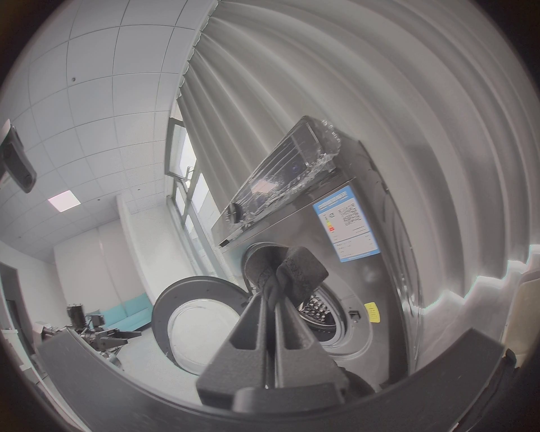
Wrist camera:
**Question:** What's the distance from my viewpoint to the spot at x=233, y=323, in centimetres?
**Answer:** 45.2

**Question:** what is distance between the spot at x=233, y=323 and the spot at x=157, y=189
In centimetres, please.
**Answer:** 371.0

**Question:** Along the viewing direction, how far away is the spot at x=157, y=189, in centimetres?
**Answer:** 291.9

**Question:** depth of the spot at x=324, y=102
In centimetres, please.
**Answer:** 49.6

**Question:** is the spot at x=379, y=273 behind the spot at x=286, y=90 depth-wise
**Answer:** no

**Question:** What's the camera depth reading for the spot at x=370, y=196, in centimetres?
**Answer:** 19.9

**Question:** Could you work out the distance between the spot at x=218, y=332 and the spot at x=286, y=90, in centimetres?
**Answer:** 112.8

